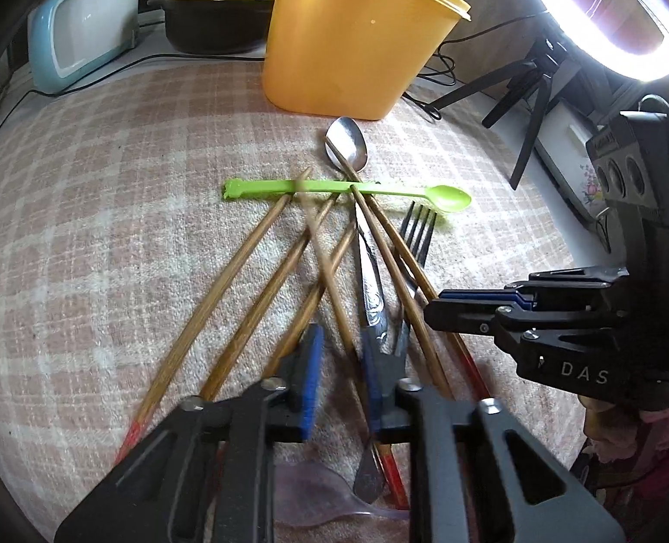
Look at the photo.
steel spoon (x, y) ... (x=347, y=142)
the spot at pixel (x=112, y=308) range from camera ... 97 mm
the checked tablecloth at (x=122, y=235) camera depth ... 111 mm
